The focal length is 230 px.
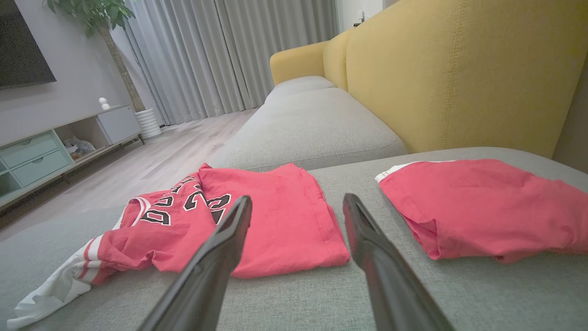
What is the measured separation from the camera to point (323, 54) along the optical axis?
233.1 centimetres

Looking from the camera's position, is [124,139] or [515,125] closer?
[515,125]

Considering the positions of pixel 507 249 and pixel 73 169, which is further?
pixel 73 169

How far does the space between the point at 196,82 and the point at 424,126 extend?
3554 mm

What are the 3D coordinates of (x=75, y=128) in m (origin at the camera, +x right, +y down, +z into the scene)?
(-2.171, -0.550, 2.164)

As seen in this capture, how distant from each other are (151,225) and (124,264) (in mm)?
60

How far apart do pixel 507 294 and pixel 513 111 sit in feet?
1.589

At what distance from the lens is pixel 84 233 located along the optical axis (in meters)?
0.362

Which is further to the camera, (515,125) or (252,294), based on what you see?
(515,125)

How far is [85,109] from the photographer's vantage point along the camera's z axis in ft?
7.702

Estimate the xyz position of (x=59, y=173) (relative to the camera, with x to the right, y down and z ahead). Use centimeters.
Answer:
(-188.6, -9.1, 174.7)

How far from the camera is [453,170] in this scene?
248 millimetres

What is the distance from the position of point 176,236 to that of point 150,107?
12.850ft

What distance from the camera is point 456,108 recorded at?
477 mm

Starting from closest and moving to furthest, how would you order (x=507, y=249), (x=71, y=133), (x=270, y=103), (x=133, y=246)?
(x=507, y=249) → (x=133, y=246) → (x=270, y=103) → (x=71, y=133)

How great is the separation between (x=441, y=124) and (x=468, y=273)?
0.434 m

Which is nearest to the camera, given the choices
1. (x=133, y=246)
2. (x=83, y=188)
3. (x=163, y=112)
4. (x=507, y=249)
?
(x=507, y=249)

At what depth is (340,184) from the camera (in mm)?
340

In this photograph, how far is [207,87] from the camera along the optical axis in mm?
3355

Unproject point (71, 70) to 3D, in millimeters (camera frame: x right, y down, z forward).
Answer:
(-2315, -1190, 2237)

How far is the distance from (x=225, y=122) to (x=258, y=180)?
9.150 feet

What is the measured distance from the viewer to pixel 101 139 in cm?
221.5

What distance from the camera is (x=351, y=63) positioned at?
49.09 inches
